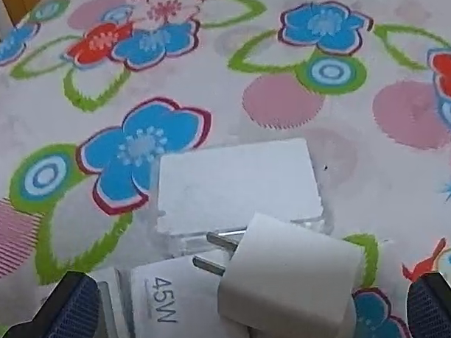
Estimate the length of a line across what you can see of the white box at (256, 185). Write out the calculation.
Physical size ~ 7.7 cm
Endpoints: (157, 208), (313, 172)
Size in pixels = sqrt((313 - 157)**2 + (208 - 172)**2) = 160 px
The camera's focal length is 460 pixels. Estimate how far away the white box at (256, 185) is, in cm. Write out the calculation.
Distance = focal length * physical size / size in pixels = 460 * 7.7 / 160 = 22.1 cm
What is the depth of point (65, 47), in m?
0.38
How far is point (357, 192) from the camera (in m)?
0.24
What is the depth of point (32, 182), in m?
0.27
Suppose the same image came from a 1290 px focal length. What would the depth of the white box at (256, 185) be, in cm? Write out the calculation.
Distance = focal length * physical size / size in pixels = 1290 * 7.7 / 160 = 62.1 cm
